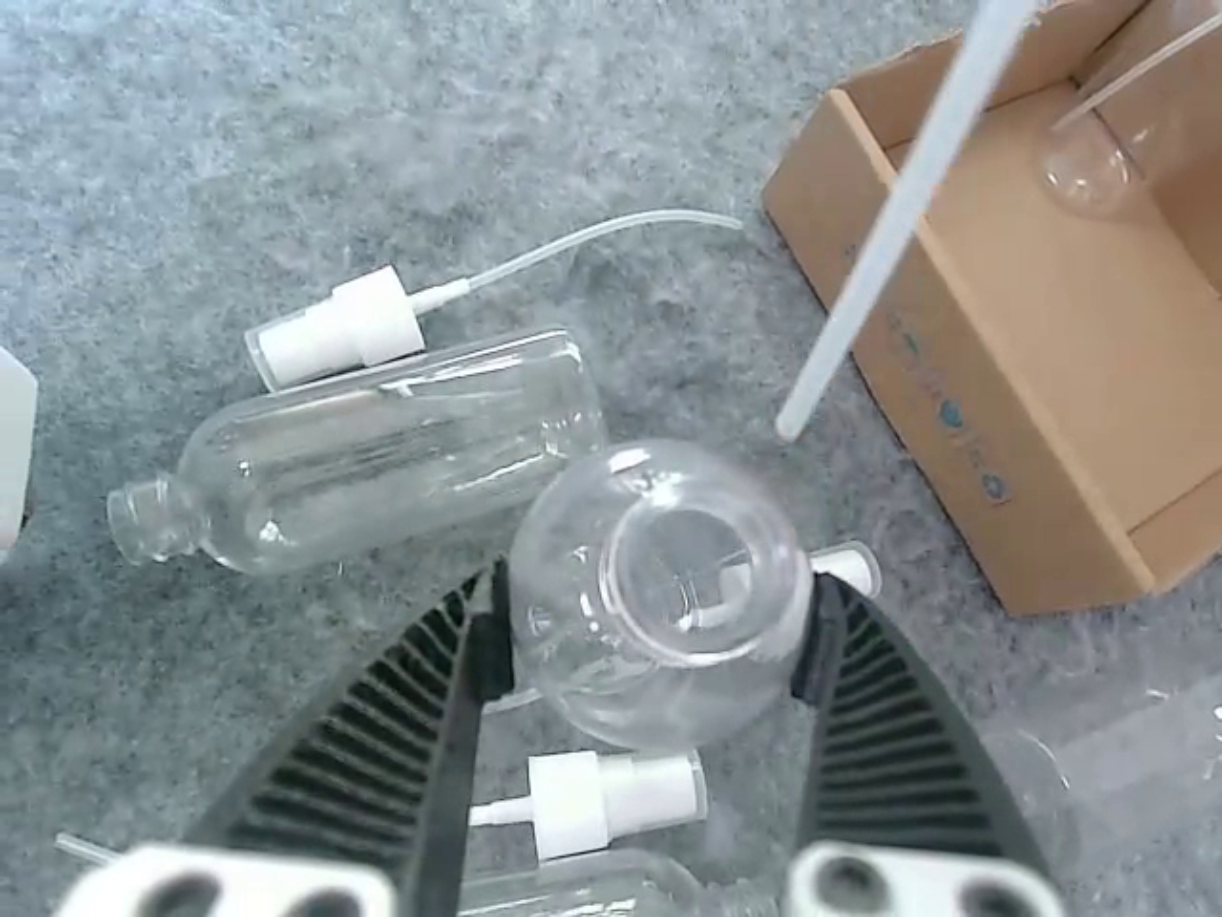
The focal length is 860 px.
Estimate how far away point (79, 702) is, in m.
0.205
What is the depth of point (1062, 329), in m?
0.305
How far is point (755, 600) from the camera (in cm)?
12.6
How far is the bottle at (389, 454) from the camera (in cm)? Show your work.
True size ≈ 12.3 cm
Edges: (112, 525), (597, 401)
Apparent size = √((597 - 112)² + (525 - 401)²) = 501 px
Depth = focal length · true size / apparent size = 860 · 12.3 / 501 = 21.1 cm
